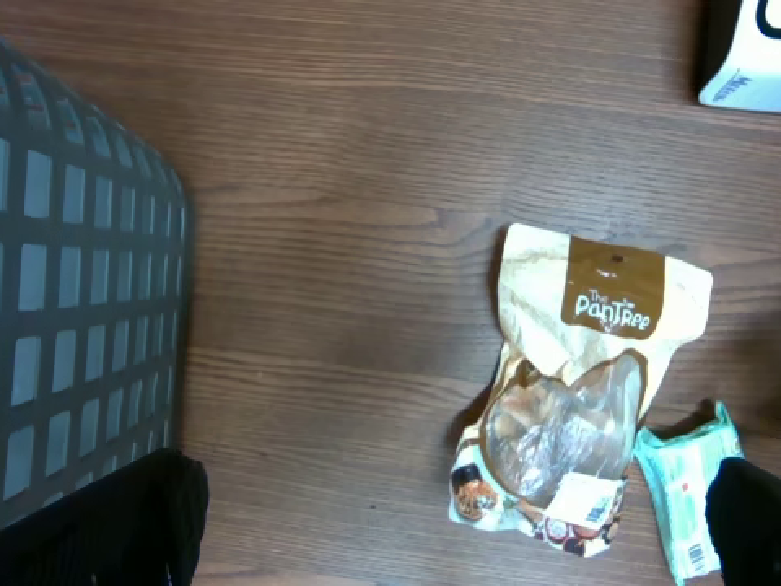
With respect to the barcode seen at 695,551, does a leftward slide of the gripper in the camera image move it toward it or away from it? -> away from it
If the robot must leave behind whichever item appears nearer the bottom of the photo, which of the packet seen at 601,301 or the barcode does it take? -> the packet
